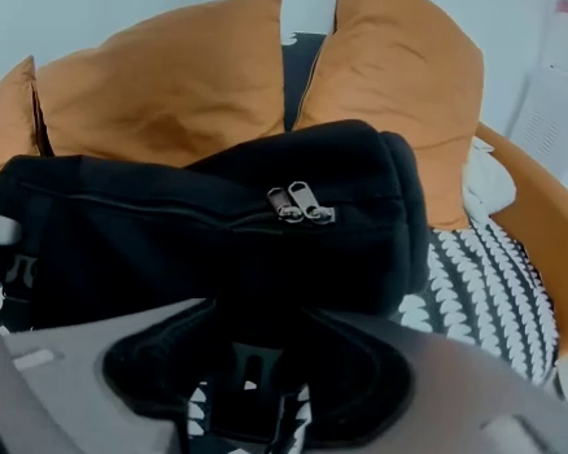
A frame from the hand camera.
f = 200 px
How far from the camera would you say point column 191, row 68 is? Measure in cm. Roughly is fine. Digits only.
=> 20
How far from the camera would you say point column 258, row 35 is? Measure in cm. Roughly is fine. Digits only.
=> 21
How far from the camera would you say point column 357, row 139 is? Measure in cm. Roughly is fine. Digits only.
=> 11
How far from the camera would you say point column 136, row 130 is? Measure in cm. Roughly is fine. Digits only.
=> 22
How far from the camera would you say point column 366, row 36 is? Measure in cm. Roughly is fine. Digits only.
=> 24
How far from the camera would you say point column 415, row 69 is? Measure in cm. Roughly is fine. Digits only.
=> 25
